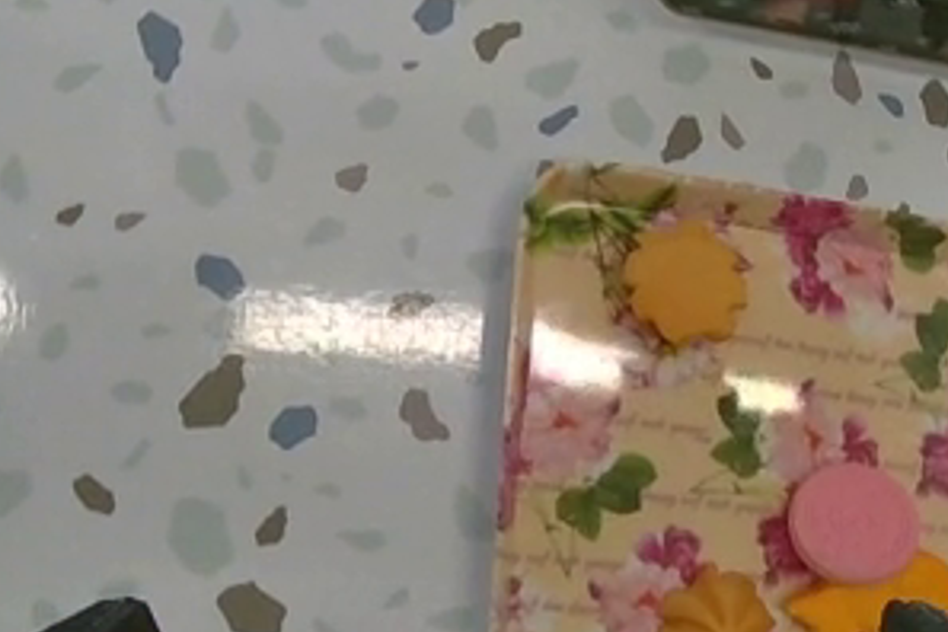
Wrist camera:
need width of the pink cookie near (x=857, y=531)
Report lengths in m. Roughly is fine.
0.04m
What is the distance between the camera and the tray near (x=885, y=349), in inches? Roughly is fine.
18in
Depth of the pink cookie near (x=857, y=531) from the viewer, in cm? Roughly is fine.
42cm
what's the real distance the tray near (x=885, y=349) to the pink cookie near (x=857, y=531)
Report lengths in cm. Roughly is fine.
7cm
